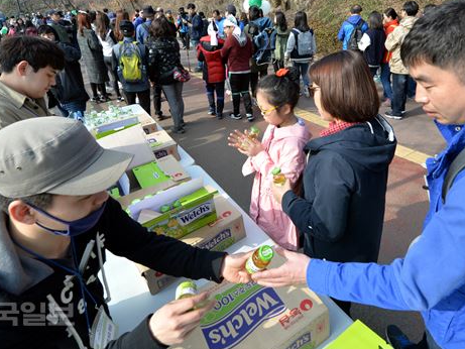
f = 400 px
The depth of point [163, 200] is 146 cm.
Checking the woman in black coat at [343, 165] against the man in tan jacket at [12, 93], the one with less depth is the woman in black coat.
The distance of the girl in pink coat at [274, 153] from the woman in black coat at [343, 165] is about 50 cm.
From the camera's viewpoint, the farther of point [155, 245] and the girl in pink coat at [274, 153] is the girl in pink coat at [274, 153].
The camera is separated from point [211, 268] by 128 cm.
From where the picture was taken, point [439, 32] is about 92 cm away.
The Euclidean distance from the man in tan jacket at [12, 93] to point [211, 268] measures 119 cm.
